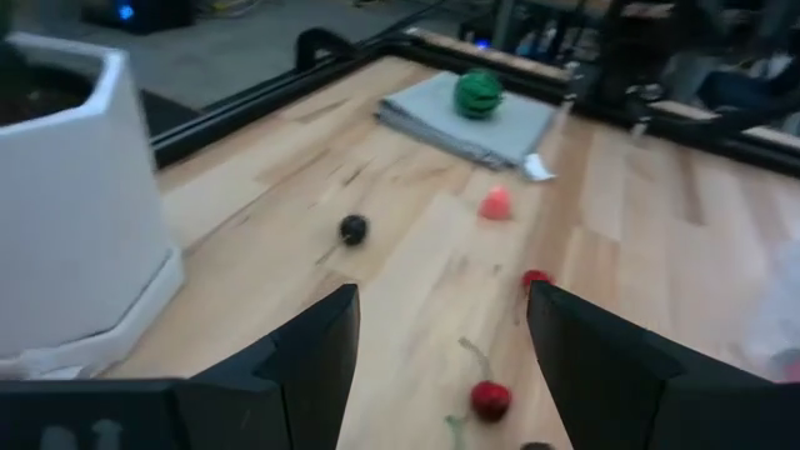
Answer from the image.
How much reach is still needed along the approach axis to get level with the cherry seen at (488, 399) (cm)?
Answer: Around 8.6 centimeters to go.
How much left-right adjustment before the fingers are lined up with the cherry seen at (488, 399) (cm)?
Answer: Roughly 3.7 centimeters to the right for the cherry seen at (488, 399).
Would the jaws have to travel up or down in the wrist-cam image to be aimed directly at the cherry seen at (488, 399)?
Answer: The answer is down.
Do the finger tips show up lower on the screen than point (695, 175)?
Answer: Yes.
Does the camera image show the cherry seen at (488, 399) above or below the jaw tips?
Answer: The cherry seen at (488, 399) appears below the jaw tips in the camera image.
